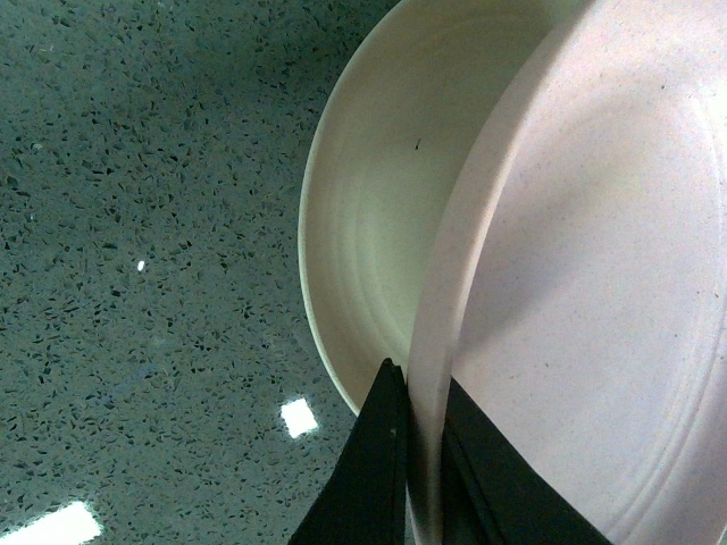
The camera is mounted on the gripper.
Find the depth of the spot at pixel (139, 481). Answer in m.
0.167 metres.
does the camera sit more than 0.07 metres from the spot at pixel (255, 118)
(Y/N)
Y.
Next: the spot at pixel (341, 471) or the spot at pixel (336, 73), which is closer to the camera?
The spot at pixel (341, 471).
